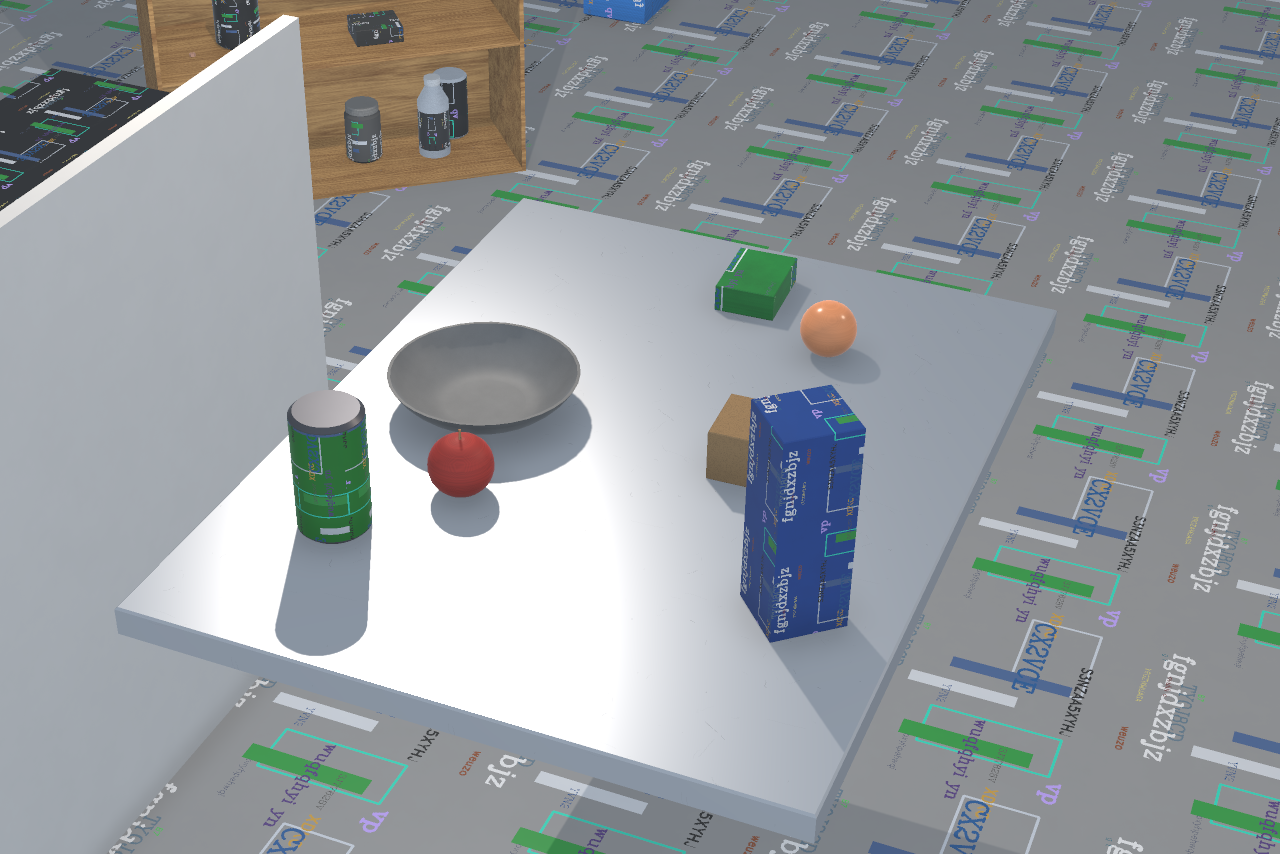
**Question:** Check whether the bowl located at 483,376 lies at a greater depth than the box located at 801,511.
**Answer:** Yep

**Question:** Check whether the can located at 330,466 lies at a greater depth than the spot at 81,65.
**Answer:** Nope

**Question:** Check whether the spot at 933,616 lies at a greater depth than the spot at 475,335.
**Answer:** Yep

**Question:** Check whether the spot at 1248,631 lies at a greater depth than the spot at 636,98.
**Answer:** Nope

